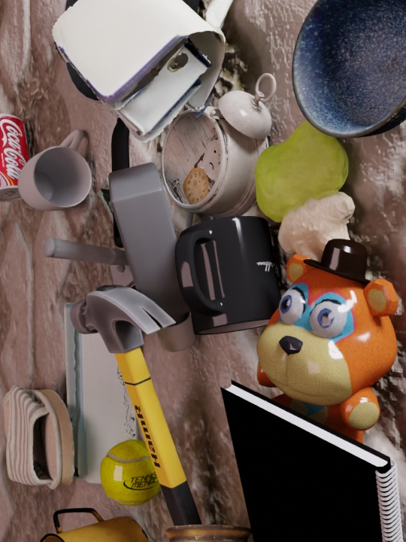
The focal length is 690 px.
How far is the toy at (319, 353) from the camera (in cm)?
51.6
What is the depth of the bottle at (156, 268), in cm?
64.3
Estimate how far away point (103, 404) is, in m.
0.75
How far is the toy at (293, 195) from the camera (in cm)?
55.2
